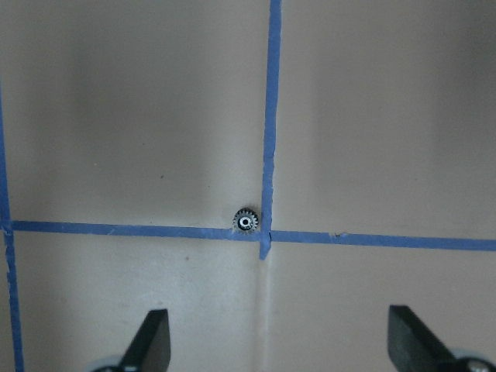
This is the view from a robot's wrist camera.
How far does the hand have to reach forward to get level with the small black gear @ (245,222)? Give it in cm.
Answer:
15.8 cm
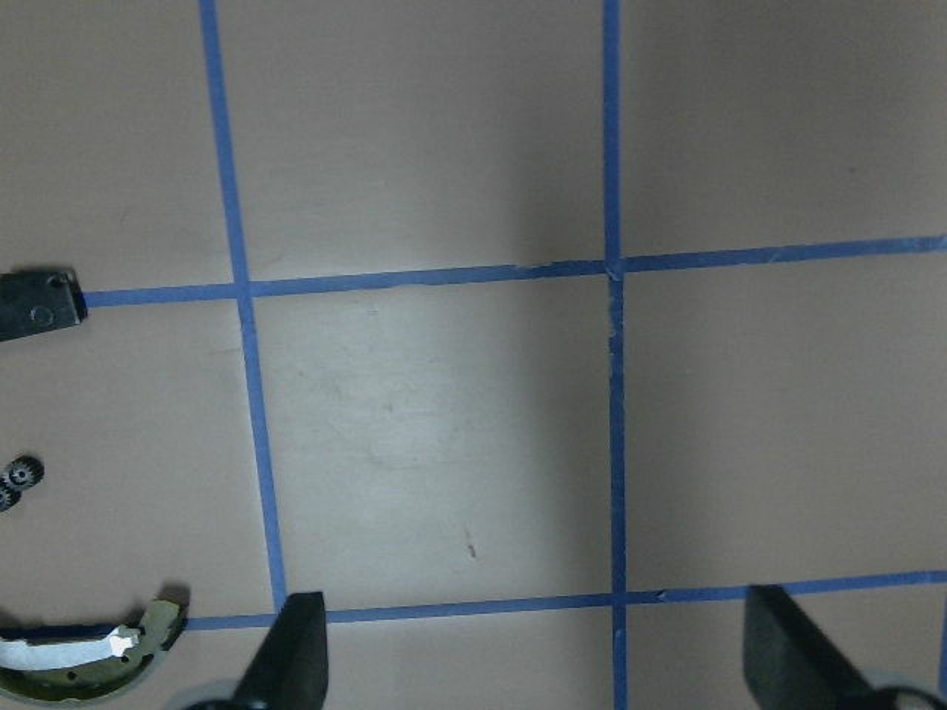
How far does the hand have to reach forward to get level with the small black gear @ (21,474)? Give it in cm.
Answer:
29.6 cm
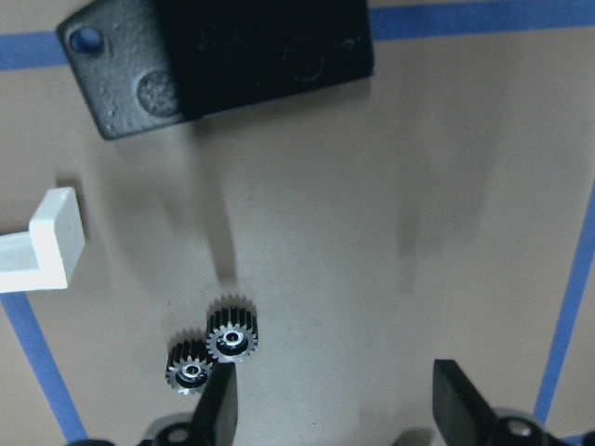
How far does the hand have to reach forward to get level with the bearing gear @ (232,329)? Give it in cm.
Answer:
1.8 cm
